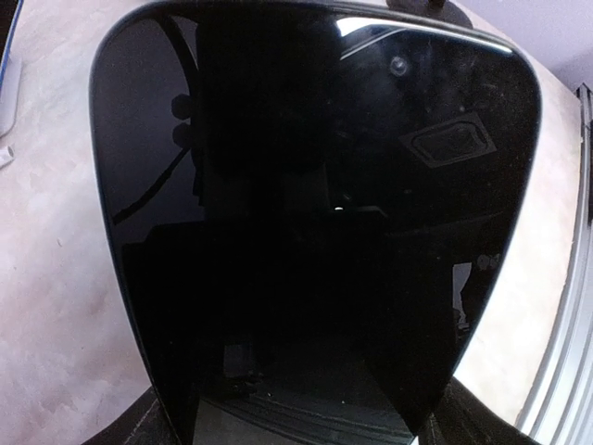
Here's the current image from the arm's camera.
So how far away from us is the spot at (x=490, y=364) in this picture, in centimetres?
16.9 cm

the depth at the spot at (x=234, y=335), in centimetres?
6.1 cm

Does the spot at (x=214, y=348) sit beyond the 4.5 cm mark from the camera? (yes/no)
Yes

